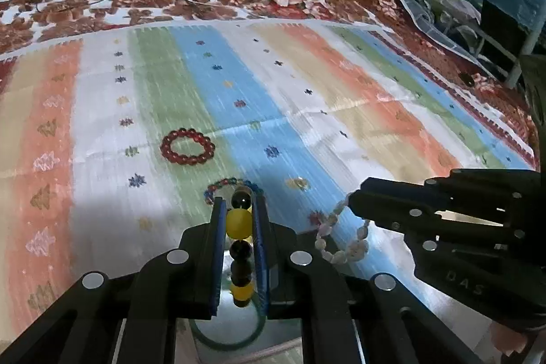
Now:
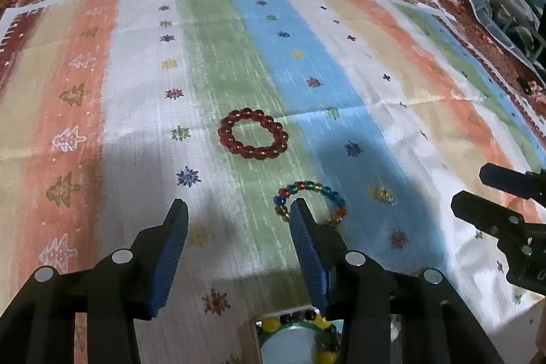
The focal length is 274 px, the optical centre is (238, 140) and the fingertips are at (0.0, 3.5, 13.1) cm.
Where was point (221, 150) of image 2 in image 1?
[162, 160]
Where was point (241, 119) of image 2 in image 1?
[178, 137]
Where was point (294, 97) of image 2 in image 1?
[222, 117]
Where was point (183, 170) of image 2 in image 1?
[133, 176]
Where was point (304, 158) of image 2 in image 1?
[228, 161]
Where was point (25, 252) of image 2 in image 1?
[14, 246]
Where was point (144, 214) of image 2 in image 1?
[106, 210]
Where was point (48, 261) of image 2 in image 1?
[33, 248]
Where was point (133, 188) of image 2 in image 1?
[96, 192]
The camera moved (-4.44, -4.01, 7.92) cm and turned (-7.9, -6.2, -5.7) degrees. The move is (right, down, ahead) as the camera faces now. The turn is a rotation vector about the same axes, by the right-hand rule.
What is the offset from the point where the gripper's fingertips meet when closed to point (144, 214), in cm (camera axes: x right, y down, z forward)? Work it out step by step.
In image 1: (106, 210)
Lens distortion: noticeable, but triangulation still works here
With the camera's turn undone = (106, 210) rotated by (7.9, 6.2, 5.7) degrees = (139, 158)
Disparity in y = 158 - 214 = -56 px
Pixels from centre = 158 - 140 = 18 px
Depth = (focal length * move down - pixels from centre * move ahead) / disparity = (274 * (-4.01) - 18 * 7.92) / (-56) = (-1098.74 - 142.56) / (-56) = -1241.3 / (-56) = 22.2 cm
Right of the camera ≈ -8.1 cm
Down from the camera ≈ 6.4 cm
Offset = (right, down, depth) - fingertips = (-8.1, 6.4, 22.2) - (0.0, 3.5, 13.1) = (-8.1, 2.9, 9.1) cm
If I closed now, would that point be between the fingertips? no
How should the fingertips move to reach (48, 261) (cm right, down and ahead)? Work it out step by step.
In image 1: (33, 248)
Lens distortion: noticeable, but triangulation still works here
With the camera's turn undone = (33, 248) rotated by (7.9, 6.2, 5.7) degrees = (76, 184)
Disparity in y = 184 - 261 = -77 px
Pixels from centre = 184 - 140 = 44 px
Depth = (focal length * move down - pixels from centre * move ahead) / disparity = (274 * (-4.01) - 44 * 7.92) / (-77) = (-1098.74 - 348.48) / (-77) = -1447.22 / (-77) = 18.8 cm
Right of the camera ≈ -17.3 cm
Down from the camera ≈ 11.1 cm
Offset = (right, down, depth) - fingertips = (-17.3, 11.1, 18.8) - (0.0, 3.5, 13.1) = (-17.3, 7.6, 5.7) cm
If I closed now, would that point be between the fingertips? no
